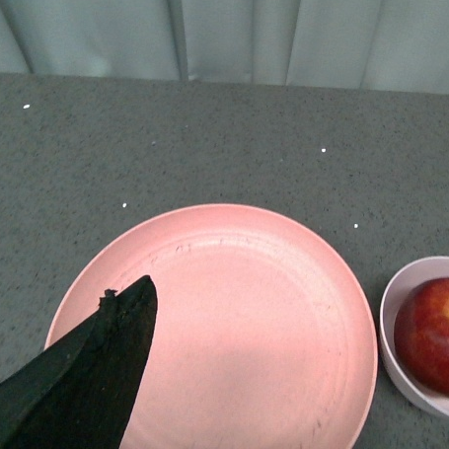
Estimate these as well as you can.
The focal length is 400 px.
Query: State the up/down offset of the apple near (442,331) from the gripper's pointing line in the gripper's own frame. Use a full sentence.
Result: Looking through the wrist camera, the vertical separation between the gripper's forward line and the apple near (442,331) is 12.3 cm down.
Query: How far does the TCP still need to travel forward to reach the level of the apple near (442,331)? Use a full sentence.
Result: The axial distance from the jaws to the apple near (442,331) is 10.4 cm.
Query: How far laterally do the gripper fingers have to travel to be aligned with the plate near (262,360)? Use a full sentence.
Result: In the left-right direction, the plate near (262,360) is displaced from the claw by 2.3 cm left.
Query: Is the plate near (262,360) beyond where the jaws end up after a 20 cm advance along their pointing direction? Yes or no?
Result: no
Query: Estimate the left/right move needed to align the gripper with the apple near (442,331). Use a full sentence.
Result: Measured left/right from the fingertips, the apple near (442,331) sits 9.5 cm right.
